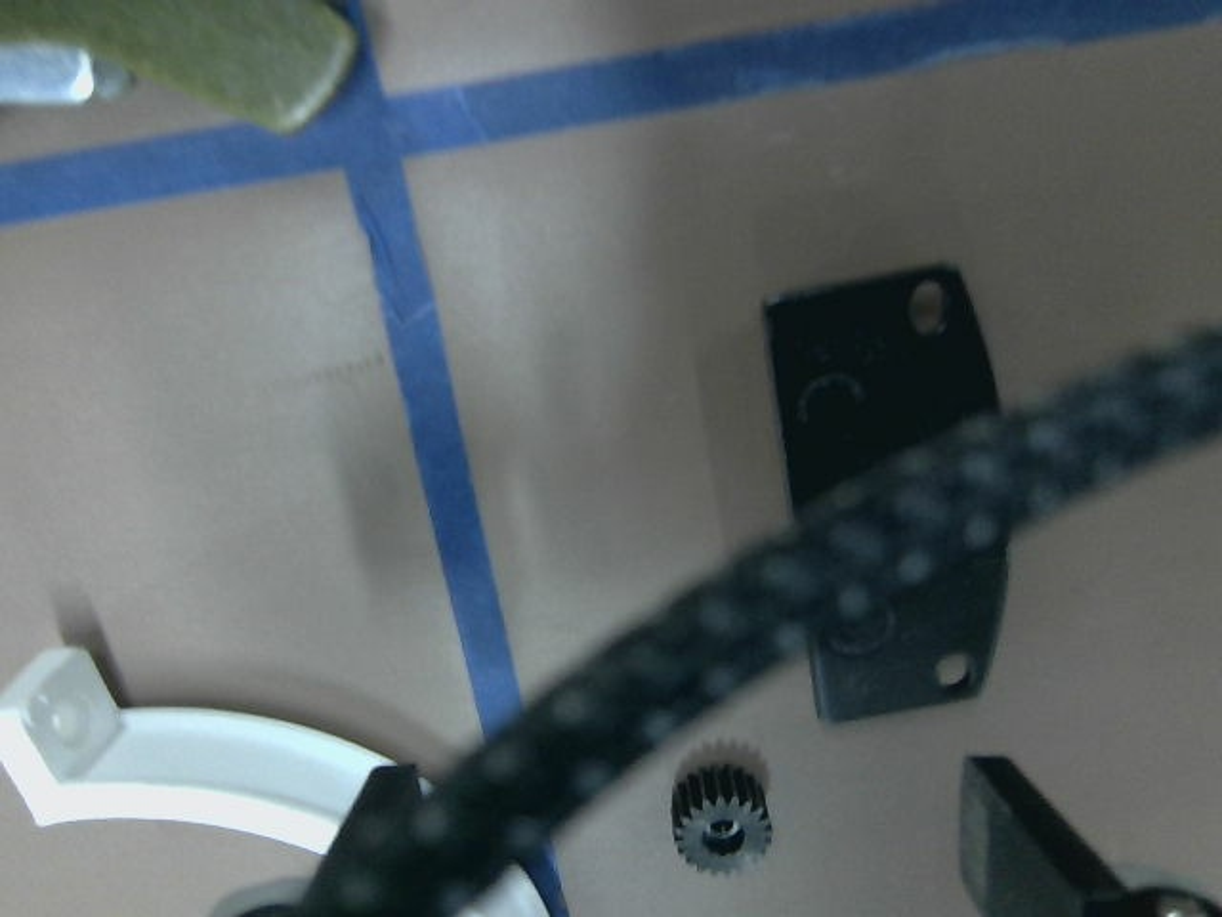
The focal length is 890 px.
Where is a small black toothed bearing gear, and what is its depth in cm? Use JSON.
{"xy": [718, 810], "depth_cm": 19.6}
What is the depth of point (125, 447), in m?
0.173
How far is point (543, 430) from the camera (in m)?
0.173
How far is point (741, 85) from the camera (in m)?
0.153
